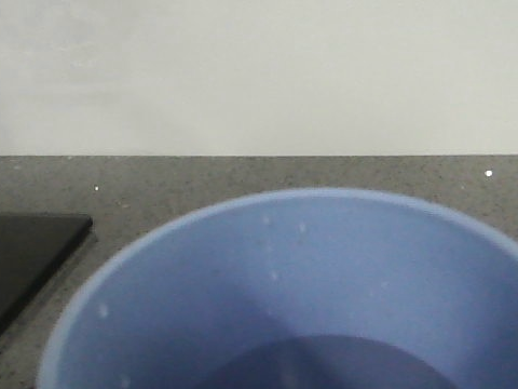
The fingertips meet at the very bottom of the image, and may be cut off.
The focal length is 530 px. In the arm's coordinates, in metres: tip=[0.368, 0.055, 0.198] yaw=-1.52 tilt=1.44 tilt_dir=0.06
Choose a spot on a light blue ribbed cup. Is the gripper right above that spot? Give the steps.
Light blue ribbed cup: at (243, 275)
Going straight down, the gripper lands at: (302, 380)
Gap right in the image ≈ -0.011 m
Gap up in the image ≈ 0.007 m
Image right, in the arm's axes = (cos(yaw), sin(yaw)) = (cos(-1.52), sin(-1.52)) = (0.051, -0.999)
Image up, in the arm's axes = (-sin(yaw), cos(yaw)) = (0.999, 0.051)
Move = gap right × image right + gap up × image up = -0.011 × (0.051, -0.999) + 0.007 × (0.999, 0.051) = (0.006, 0.011) m
Goal = tip + move = (0.368, 0.055) + (0.006, 0.011) = (0.374, 0.066) m
Length of the move = √(0.006² + 0.011²) = 0.013 m
Lined up (within 0.02 m)? 0.013 < 0.02, so yes
